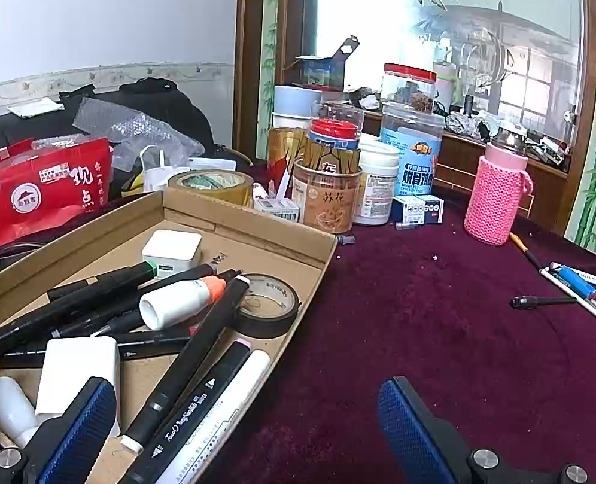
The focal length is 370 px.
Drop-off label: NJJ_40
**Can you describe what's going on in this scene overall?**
A two-fingered gripper with blue pads reaches over a table covered in dark maroon cloth. On the left, a shallow cardboard box holds markers, a roll of dark tape and some white items, with a red bag behind it. Jars, containers and a bottle in a pink knitted cover stand toward the back, near a window or mirror with a wooden frame.

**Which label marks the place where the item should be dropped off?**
The item should go to the spot labelled NJJ_40.

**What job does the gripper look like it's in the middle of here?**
Possibly sorting items in a cardboard box

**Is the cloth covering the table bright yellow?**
No, the cloth is a dark maroon colour.

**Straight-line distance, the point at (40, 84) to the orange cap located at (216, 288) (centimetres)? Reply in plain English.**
Roughly 138.9 centimeters.

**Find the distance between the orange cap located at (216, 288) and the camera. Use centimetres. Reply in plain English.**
26.7 centimeters.

